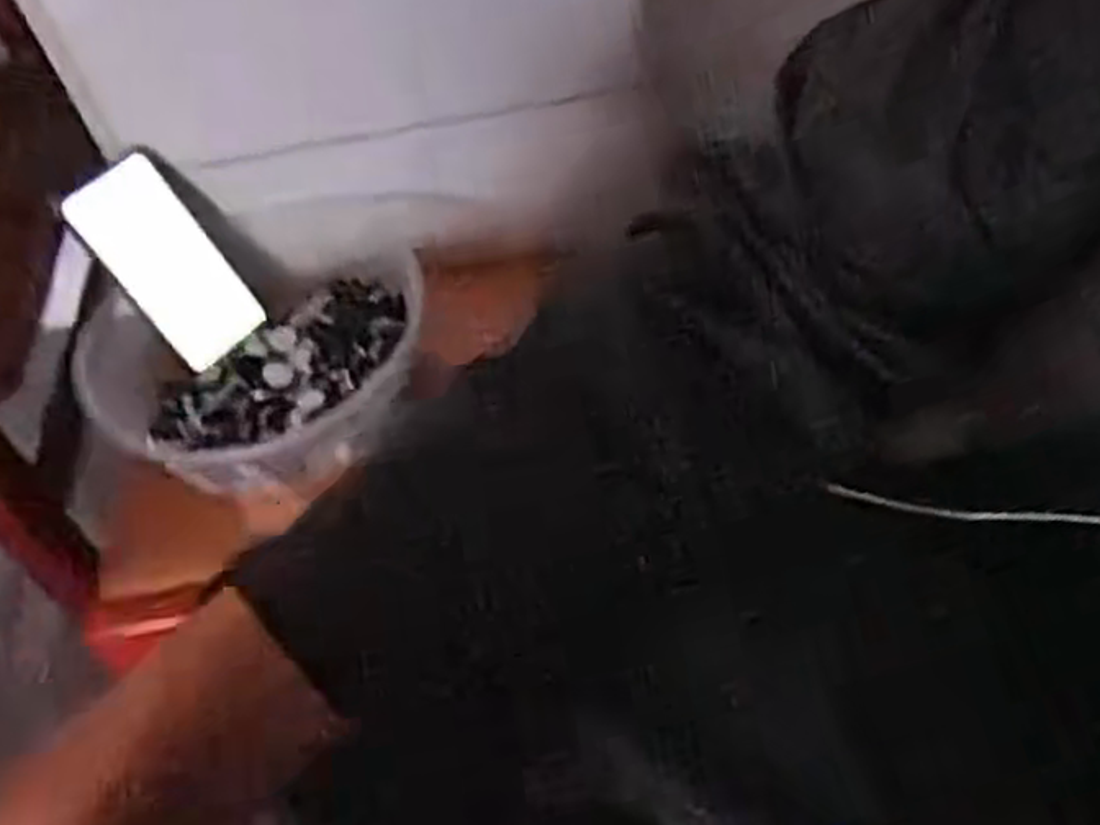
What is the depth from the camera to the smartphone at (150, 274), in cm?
81.5
